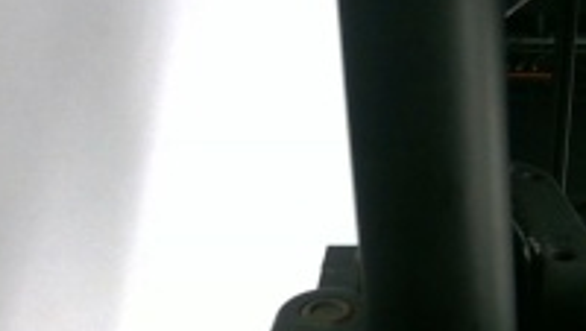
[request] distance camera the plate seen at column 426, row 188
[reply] About 0.055 m
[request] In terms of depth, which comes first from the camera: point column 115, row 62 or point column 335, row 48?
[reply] Point column 115, row 62
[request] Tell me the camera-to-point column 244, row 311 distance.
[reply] About 0.266 m
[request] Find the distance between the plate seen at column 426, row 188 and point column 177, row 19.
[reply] About 0.174 m
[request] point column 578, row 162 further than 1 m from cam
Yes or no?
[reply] Yes
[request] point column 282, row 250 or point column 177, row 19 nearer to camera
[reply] Point column 177, row 19
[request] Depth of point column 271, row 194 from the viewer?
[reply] About 0.282 m
